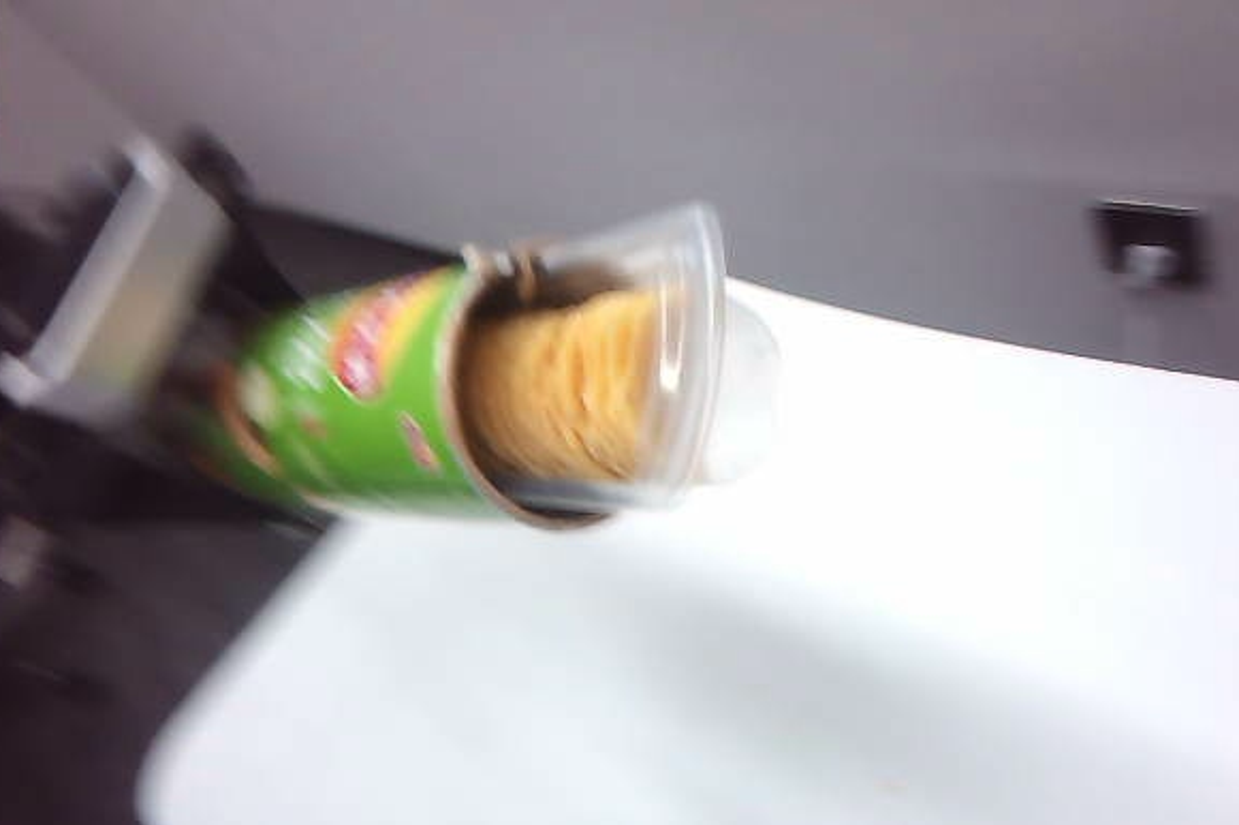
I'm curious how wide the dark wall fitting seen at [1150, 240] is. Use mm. That'd be about 99 mm.
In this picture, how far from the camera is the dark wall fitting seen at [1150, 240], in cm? 87.0 cm, roughly.
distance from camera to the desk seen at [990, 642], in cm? About 39.0 cm from the camera.
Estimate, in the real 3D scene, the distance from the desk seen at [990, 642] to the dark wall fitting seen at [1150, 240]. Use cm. Estimated: 63.5 cm.
